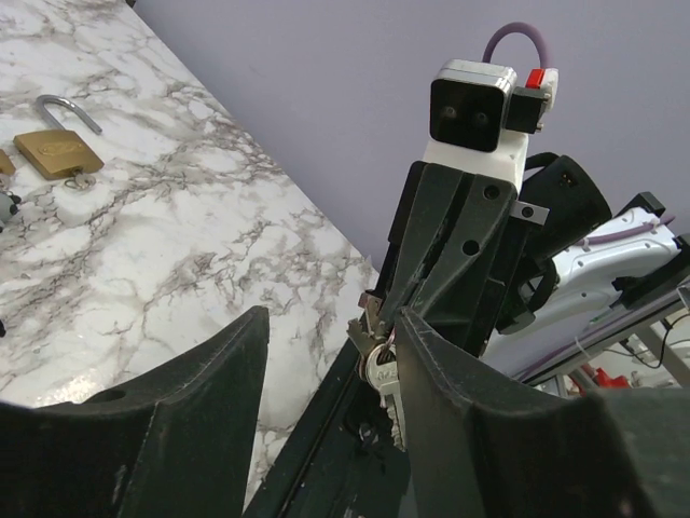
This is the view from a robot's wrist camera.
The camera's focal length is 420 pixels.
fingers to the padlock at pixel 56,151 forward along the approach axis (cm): 28.6
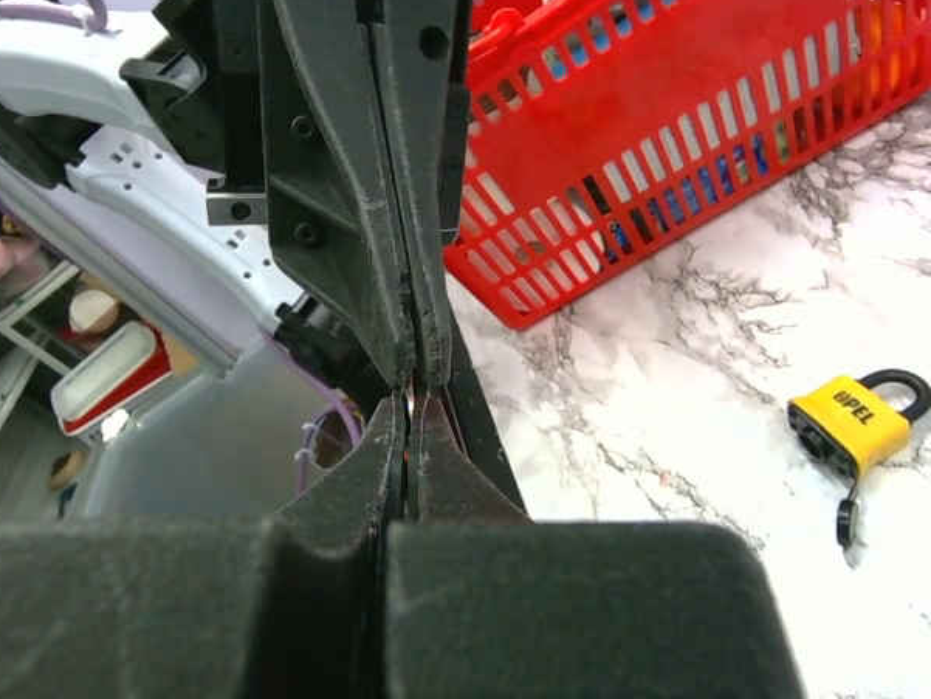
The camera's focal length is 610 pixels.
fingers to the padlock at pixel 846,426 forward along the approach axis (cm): 8.0
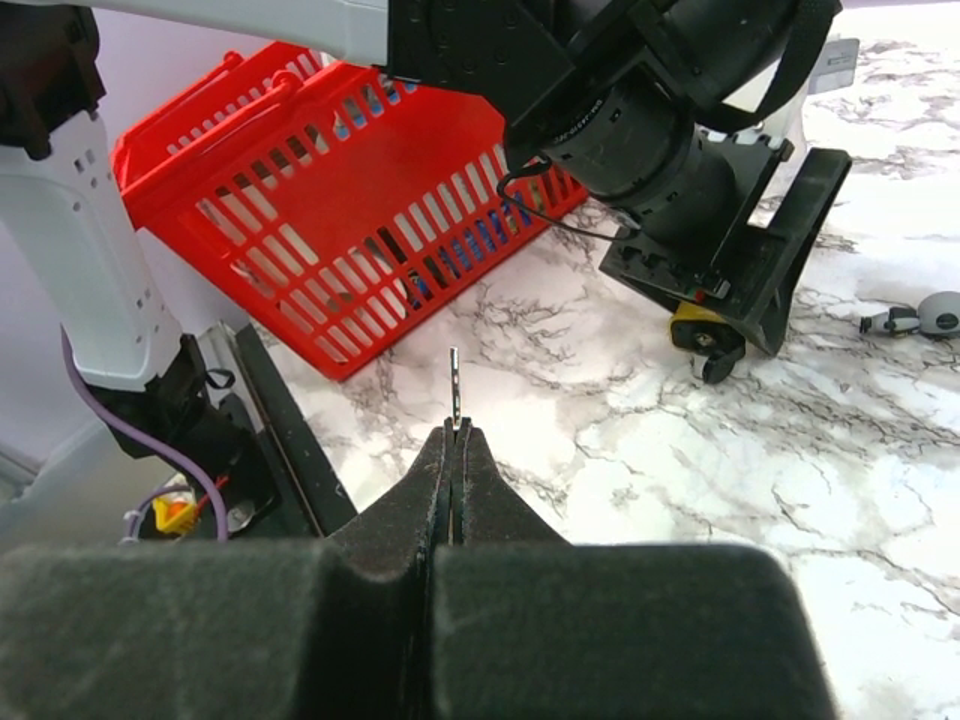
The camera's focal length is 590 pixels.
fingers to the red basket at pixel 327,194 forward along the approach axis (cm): 30.8
